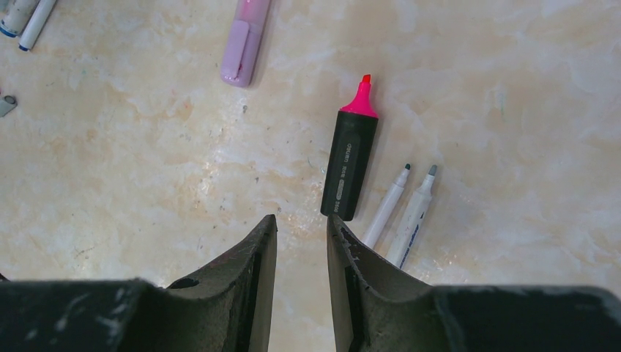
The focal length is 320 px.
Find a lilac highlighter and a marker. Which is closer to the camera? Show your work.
Lilac highlighter: pixel (236, 69), depth ~ 23.2 cm
Marker: pixel (357, 117), depth ~ 20.8 cm
Comparison: 20.8 < 23.2
Answer: marker
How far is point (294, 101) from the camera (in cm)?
23.8
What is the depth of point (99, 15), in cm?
29.0
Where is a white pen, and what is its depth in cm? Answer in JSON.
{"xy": [417, 208], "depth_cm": 20.9}
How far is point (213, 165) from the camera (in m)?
0.263
